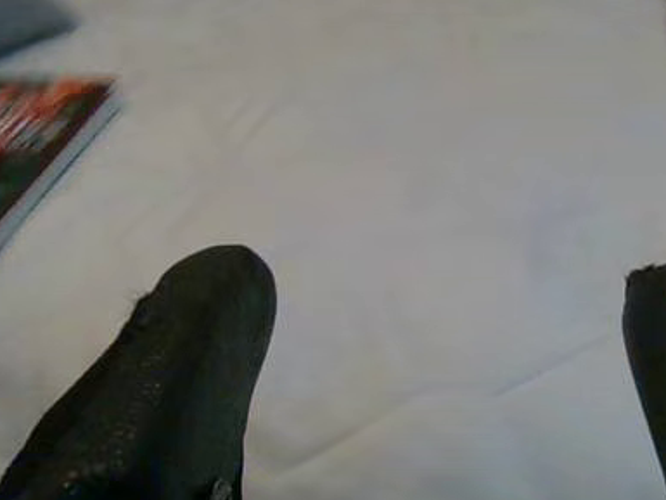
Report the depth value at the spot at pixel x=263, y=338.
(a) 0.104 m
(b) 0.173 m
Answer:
a
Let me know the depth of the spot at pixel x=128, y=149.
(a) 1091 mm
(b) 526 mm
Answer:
b
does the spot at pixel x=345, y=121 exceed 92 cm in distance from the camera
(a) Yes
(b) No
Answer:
b
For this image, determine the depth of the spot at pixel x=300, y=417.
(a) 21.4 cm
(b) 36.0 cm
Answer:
b
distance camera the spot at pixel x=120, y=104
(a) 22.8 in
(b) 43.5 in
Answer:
a
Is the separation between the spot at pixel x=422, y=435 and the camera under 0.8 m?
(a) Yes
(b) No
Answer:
a
